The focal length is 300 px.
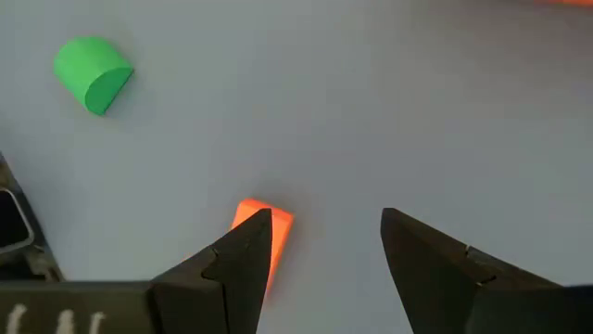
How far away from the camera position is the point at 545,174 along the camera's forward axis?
0.14 metres

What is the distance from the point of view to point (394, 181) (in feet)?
0.50

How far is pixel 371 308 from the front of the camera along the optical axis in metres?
0.16

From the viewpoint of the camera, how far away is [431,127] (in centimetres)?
14.7

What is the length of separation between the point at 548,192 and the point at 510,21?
81 mm

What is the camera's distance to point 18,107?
0.20 m

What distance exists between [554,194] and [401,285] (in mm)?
101

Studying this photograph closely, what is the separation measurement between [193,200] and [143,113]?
6.2cm

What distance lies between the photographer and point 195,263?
65mm

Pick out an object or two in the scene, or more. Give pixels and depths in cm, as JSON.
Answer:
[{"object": "red-orange block", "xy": [280, 232], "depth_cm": 15.7}, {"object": "green block", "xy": [91, 71], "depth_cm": 16.5}]

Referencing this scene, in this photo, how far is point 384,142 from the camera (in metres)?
0.15

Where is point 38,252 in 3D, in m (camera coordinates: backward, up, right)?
(-0.203, -0.057, -0.177)

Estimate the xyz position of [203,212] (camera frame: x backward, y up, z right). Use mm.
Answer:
(-175, -26, -55)

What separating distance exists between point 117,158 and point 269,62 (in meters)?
0.11

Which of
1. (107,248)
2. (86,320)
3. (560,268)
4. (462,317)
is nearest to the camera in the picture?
(86,320)

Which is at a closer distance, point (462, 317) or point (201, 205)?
point (462, 317)

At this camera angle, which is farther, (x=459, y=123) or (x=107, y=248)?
(x=107, y=248)

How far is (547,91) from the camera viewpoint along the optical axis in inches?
5.32
